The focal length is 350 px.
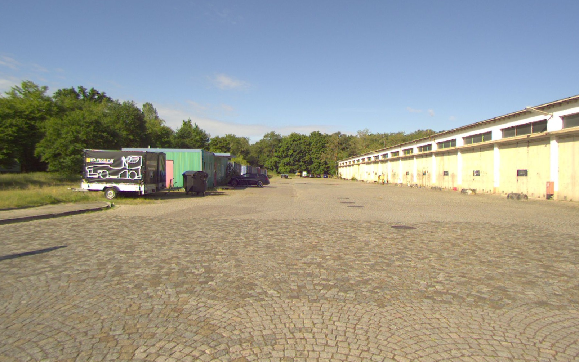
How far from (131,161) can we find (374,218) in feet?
39.6

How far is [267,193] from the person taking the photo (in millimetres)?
21868

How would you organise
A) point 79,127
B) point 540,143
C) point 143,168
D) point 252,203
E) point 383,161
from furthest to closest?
point 383,161 > point 79,127 > point 540,143 > point 143,168 > point 252,203

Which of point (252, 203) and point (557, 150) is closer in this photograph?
point (252, 203)

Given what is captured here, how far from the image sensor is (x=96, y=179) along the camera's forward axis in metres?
17.2

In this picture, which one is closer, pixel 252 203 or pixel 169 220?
pixel 169 220

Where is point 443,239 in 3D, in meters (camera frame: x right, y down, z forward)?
(3.38, 1.23, 7.93)

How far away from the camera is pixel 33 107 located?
62316mm

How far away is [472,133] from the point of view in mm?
31196

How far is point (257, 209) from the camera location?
12639mm

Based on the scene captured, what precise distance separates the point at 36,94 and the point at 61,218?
71.4 meters

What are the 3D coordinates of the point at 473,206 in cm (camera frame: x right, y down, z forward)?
(802, 107, 1576)

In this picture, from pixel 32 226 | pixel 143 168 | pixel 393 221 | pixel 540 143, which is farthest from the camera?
pixel 540 143

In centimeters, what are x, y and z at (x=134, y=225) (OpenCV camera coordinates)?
(-383, 106, 869)

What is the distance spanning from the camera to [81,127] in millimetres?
43651

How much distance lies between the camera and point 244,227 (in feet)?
28.5

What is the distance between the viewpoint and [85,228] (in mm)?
8086

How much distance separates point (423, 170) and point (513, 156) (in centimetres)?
1706

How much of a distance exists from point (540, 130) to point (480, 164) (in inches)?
308

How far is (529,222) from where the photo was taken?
11.1m

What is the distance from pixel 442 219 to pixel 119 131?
159ft

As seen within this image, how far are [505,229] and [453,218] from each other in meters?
1.98

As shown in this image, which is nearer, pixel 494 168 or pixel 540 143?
pixel 540 143
